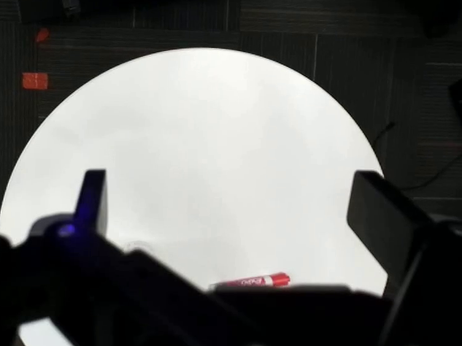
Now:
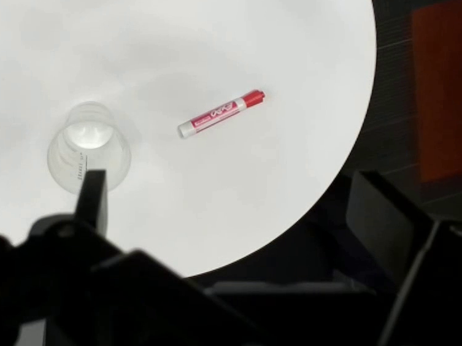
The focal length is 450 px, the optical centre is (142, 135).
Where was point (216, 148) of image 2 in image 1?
hidden
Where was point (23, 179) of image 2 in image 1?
hidden
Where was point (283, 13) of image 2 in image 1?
[319, 216]
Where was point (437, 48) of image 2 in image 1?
hidden
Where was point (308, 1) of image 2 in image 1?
[342, 213]
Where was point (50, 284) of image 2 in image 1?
on the gripper
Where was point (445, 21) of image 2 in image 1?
hidden
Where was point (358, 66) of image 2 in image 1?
[371, 277]
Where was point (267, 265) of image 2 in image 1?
out of view
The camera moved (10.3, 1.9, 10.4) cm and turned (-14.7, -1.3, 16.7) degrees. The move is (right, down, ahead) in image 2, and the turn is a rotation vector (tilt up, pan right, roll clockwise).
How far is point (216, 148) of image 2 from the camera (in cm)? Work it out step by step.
Match in image 1: hidden, so can't triangulate
Depth by eye ≈ 62.4 cm
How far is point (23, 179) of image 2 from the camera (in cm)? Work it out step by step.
Match in image 1: hidden, so can't triangulate
Depth by eye ≈ 61.3 cm
